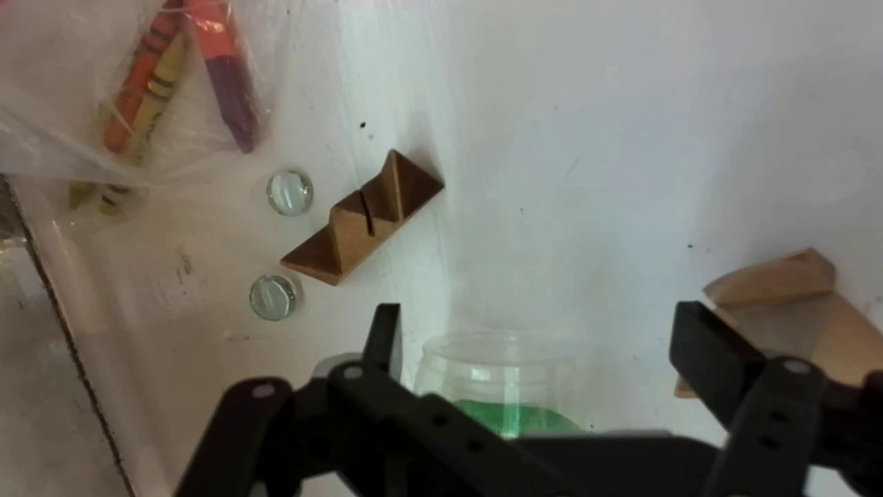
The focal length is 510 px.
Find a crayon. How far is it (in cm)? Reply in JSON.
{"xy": [237, 112], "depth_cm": 19.6}
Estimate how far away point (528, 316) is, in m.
0.20
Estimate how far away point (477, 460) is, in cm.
8.1
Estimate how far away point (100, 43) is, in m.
0.16
